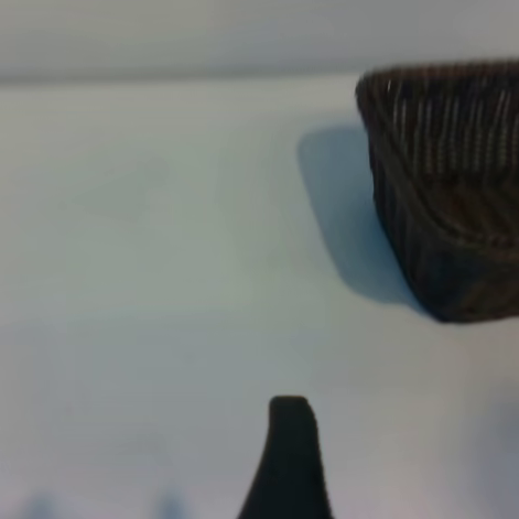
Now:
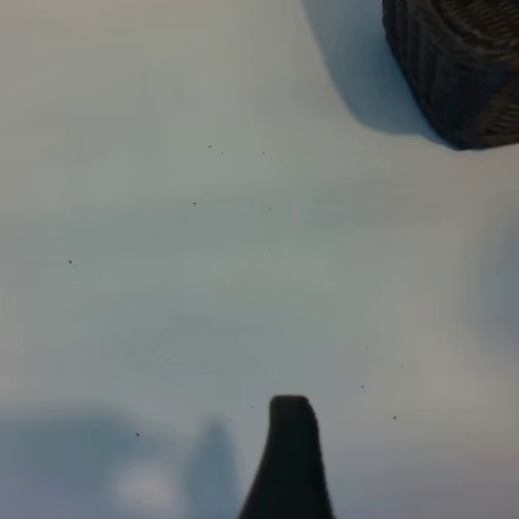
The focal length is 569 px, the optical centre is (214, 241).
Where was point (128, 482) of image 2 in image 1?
out of view
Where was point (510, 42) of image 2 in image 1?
[488, 237]
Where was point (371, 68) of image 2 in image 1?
[362, 235]
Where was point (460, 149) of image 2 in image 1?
[443, 321]
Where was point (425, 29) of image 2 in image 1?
[411, 217]
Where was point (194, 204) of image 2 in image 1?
[190, 360]
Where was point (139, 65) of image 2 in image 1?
[147, 216]
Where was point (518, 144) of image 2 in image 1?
[498, 321]
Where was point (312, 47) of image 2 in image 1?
[307, 211]
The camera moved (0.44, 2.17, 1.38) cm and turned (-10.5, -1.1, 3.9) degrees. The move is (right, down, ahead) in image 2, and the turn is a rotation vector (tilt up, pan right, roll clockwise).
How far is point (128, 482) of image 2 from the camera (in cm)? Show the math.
Match in image 1: out of view, so can't triangulate
Estimated depth ≈ 17.5 cm
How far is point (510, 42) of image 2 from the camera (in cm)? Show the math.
Match in image 1: (488, 237)
Lens distortion: small
Corrected for the turn = (488, 237) rotated by (10.5, 1.1, -3.9) degrees = (503, 111)
Parallax in y = 111 - 42 = 69 px
Pixels from centre = 111 - 241 = -130 px
Depth = (focal length · move down - pixels from centre · move ahead) / parallax = (569 · 2.17 - (-130) · 1.38) / 69 = (1234.73 - (-179.4)) / 69 = 1414.13 / 69 = 20.5 cm
